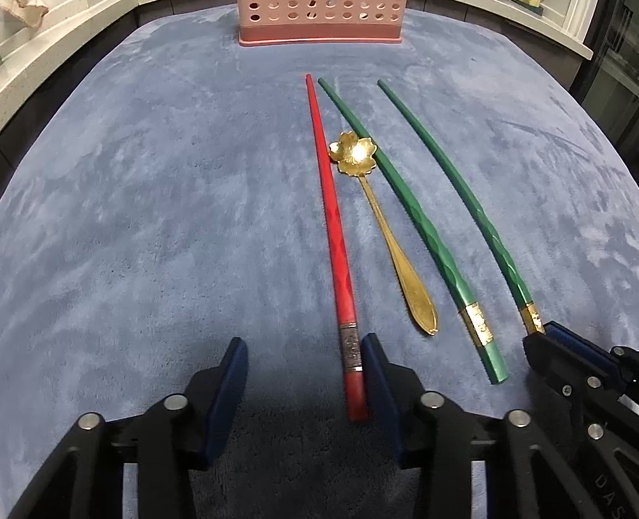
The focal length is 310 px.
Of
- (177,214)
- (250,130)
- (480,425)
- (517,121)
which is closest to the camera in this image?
(480,425)

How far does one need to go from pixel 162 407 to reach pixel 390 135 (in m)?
0.195

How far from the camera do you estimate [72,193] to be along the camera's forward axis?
0.521ft

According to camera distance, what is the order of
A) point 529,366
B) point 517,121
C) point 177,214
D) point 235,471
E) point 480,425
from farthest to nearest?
point 517,121
point 177,214
point 529,366
point 235,471
point 480,425

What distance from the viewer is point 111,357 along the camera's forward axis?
113 mm

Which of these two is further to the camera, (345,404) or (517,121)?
(517,121)

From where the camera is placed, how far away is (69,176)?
167 mm

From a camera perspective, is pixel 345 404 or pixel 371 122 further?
pixel 371 122

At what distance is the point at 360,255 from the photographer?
0.145 meters

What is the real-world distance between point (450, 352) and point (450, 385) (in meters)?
0.015

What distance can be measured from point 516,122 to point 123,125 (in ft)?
1.124

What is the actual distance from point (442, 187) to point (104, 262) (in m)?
0.196

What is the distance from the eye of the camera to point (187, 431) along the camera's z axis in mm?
65

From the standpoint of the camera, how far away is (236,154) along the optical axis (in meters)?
0.174

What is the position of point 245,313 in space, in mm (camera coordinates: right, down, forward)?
(-32, 23, 129)

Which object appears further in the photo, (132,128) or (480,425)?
(132,128)

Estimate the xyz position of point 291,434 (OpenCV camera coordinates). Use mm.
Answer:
(-10, 68, 106)

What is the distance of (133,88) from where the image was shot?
22.2 cm

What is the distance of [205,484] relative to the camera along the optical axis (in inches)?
3.63

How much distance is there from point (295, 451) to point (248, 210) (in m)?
0.116

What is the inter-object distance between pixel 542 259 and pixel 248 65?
0.280 metres

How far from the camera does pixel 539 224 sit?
0.533 feet

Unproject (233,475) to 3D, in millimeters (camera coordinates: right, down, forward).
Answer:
(-33, 86, 95)
